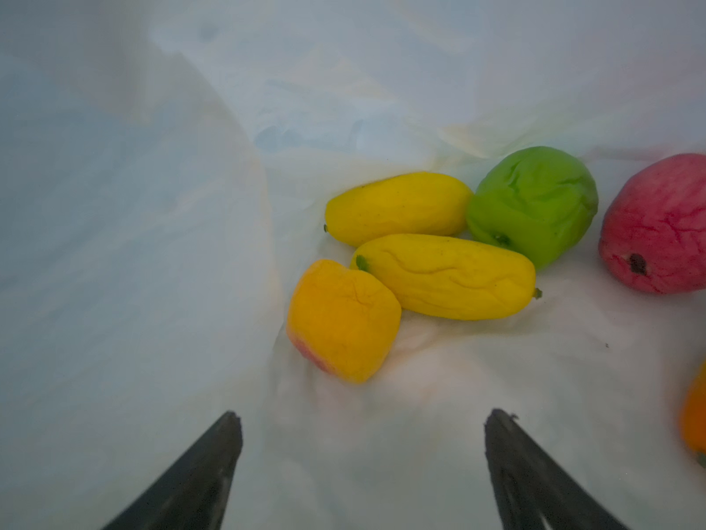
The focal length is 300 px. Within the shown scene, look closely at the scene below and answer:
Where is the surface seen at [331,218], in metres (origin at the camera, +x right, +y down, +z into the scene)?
(-0.016, -0.036, 0.245)

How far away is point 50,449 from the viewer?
21.8 centimetres

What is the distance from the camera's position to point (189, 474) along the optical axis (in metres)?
0.072

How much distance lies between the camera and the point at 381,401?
0.185 meters

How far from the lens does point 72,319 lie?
29.7cm

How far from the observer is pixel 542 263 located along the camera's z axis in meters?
0.186

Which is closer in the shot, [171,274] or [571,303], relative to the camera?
[571,303]

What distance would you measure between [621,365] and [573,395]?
0.110ft

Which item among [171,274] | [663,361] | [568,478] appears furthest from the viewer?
[171,274]

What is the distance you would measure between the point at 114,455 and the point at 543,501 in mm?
254

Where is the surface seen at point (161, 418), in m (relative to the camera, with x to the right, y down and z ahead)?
(-0.133, 0.100, 0.213)

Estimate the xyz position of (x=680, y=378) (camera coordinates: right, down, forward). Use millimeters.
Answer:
(177, 58, 155)

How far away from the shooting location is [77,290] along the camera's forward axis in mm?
315

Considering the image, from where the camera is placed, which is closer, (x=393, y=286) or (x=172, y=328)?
(x=393, y=286)

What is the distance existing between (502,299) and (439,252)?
44 millimetres

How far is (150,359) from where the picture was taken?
24.6cm

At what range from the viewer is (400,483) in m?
0.160

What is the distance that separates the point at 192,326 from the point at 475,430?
0.227 meters

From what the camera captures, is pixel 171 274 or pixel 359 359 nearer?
pixel 359 359

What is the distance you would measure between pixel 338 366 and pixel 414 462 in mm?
64

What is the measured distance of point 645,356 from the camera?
0.542 ft

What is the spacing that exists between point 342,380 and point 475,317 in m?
0.094

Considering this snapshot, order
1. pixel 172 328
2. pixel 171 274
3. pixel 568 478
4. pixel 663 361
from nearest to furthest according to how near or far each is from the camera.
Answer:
pixel 568 478 → pixel 663 361 → pixel 172 328 → pixel 171 274
